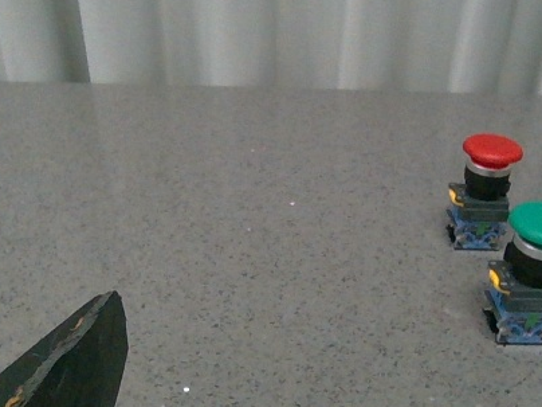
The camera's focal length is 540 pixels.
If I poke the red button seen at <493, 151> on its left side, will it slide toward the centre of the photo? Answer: no
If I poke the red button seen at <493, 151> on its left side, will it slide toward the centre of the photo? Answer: no
